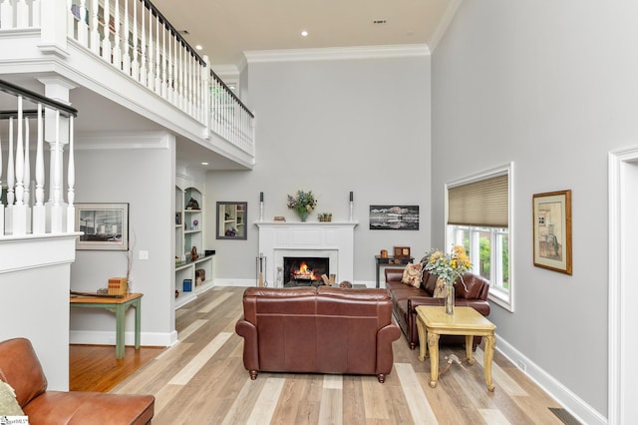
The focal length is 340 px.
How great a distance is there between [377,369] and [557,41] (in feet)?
11.2

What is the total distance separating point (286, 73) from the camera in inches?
302

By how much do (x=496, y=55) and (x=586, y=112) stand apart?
74.8 inches

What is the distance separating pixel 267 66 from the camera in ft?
25.2

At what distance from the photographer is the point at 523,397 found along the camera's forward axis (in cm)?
304

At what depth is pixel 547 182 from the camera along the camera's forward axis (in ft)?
10.5

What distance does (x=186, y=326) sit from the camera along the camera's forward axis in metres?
5.05

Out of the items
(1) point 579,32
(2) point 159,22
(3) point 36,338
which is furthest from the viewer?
(2) point 159,22

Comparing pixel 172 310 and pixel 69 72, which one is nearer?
pixel 69 72

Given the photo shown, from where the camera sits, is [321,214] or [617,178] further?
[321,214]

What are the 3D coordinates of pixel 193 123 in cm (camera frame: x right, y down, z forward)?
(-172, -122, 470)

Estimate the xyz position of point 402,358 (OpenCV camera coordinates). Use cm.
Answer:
(94, 166, 389)

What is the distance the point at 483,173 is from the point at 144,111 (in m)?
4.16

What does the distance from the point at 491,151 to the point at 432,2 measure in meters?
3.11

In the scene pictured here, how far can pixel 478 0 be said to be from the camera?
478cm

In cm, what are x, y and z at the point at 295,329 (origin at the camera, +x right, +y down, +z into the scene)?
(-23, 113, 330)

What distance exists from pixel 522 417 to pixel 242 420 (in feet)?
7.32

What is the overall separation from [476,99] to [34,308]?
5359 mm

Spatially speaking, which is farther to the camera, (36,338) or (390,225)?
(390,225)

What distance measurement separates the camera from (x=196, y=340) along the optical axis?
4484 mm

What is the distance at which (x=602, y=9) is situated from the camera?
2520 millimetres

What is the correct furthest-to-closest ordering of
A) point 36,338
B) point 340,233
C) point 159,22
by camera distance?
point 340,233 → point 159,22 → point 36,338

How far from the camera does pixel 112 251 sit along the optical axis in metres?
4.39
